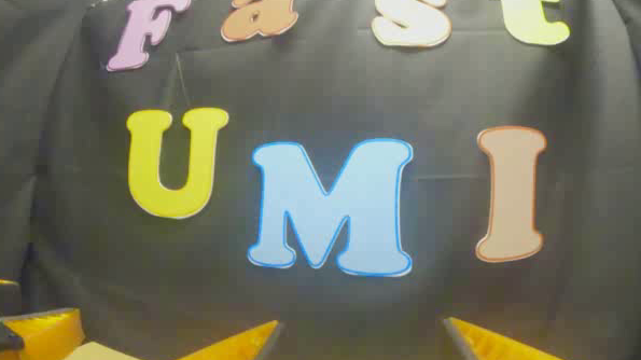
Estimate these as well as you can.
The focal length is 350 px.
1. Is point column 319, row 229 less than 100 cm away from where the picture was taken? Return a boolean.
true
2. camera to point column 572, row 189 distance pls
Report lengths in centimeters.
54.8 cm
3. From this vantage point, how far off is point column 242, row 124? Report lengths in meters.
0.735 m
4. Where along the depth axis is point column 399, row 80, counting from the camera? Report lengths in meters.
0.664 m
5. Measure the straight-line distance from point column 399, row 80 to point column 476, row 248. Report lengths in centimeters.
39.1 cm
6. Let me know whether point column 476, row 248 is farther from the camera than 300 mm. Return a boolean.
true
